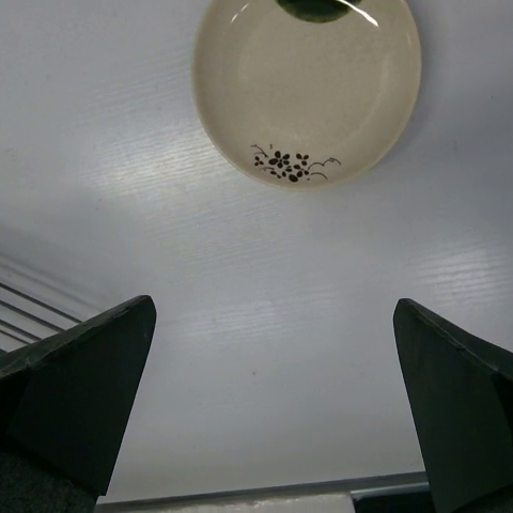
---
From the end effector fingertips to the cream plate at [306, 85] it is 20cm.
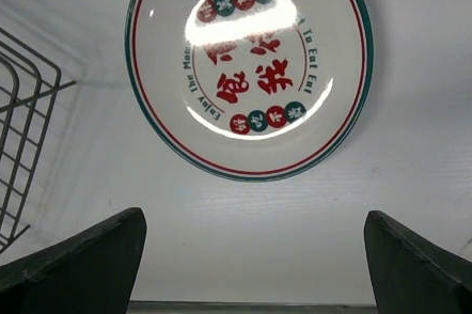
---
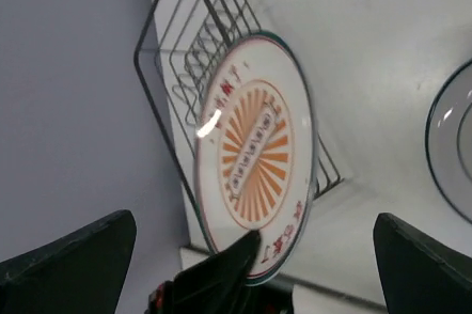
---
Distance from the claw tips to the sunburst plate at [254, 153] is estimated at 15cm.
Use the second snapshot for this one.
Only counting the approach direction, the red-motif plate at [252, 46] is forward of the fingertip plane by 17cm.
